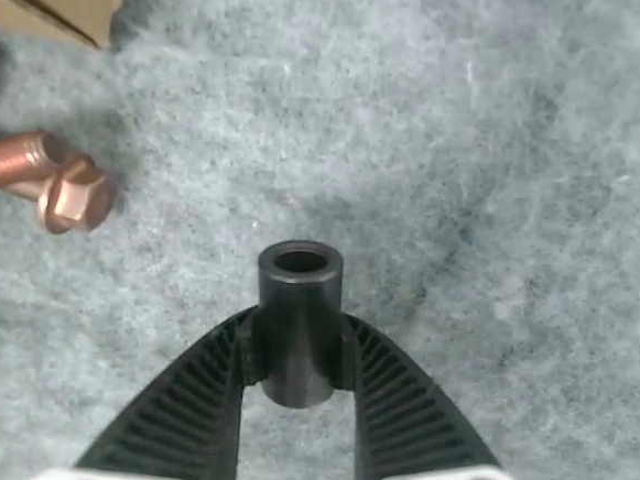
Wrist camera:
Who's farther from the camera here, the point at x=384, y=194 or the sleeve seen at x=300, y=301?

The point at x=384, y=194 is more distant.

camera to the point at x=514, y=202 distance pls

Depth: 13.2 centimeters.

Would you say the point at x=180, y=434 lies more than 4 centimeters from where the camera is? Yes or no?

yes

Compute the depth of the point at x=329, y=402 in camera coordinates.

Somewhere near 13.6 centimeters.

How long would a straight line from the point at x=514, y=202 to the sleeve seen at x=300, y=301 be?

Straight line: 6.7 centimeters.

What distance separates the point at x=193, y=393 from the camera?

Around 9.7 centimeters.

